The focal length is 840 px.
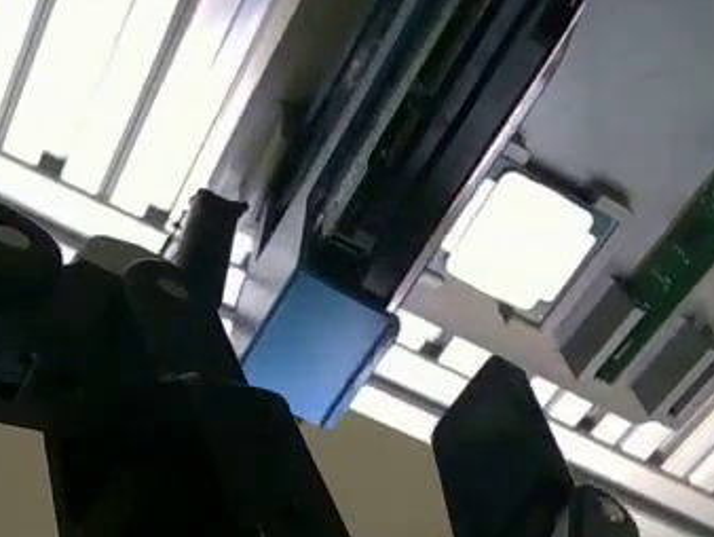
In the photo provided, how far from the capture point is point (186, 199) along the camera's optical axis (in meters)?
0.304

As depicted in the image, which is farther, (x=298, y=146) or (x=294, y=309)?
(x=298, y=146)

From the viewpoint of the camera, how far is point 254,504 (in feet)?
0.257

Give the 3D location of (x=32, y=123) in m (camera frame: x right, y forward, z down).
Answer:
(-0.112, 0.289, -0.050)

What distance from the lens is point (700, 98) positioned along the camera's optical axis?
0.928ft

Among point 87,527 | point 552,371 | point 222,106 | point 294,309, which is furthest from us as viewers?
point 552,371

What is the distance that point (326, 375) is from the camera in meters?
0.149

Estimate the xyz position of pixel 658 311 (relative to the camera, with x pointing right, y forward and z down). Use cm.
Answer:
(10.6, 29.9, 1.6)

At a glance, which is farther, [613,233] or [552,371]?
[552,371]

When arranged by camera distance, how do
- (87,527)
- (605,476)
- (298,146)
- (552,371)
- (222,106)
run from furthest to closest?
(605,476), (552,371), (222,106), (298,146), (87,527)

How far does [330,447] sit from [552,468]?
0.238 metres

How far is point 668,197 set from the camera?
0.299m

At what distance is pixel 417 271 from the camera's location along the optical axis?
145mm

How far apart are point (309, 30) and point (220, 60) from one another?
32 millimetres

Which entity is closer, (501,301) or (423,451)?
(501,301)

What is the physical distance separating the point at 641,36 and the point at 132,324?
22.2 cm

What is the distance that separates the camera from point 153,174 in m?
0.299

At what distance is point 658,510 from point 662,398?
3.84 inches

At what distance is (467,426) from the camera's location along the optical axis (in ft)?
0.484

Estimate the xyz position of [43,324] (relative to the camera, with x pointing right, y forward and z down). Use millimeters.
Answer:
(-37, 97, 7)

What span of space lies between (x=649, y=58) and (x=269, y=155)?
125 millimetres

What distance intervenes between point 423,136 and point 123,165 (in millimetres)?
187

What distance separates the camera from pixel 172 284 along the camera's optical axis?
0.377 feet
